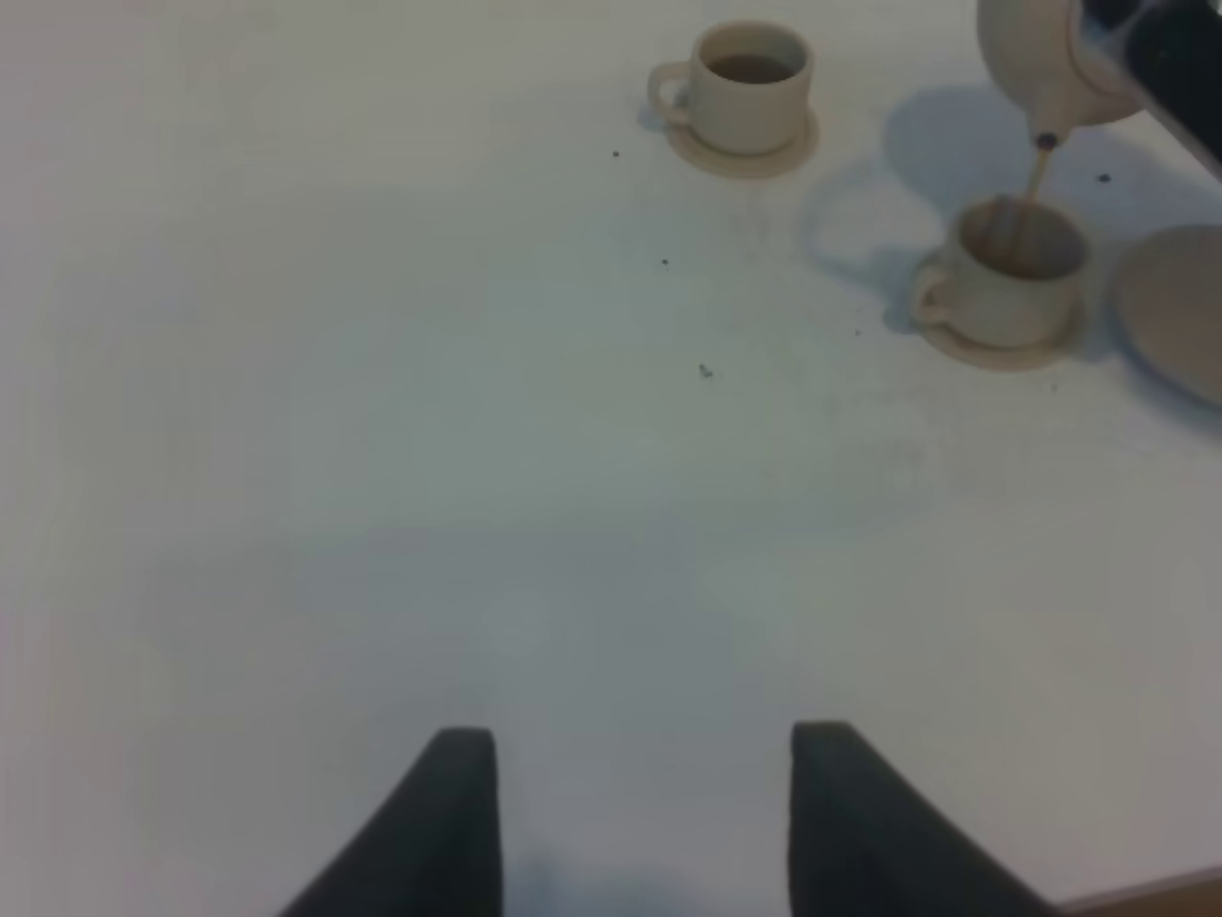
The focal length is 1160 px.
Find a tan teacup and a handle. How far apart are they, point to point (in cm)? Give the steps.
Tan teacup: at (1003, 281), depth ≈ 44.4 cm
Handle: at (930, 276), depth ≈ 46.2 cm
Gap across the image ≈ 2.3 cm
Depth gap = 46.2 - 44.4 = 1.8 cm
Total distance = √(gap across the image² + depth gap²) = √(2.3² + 1.8²) = 2.9 cm
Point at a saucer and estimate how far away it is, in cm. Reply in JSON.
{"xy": [783, 161], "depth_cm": 55.8}
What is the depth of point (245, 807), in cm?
34.7
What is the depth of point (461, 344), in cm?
47.6
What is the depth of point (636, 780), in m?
0.353
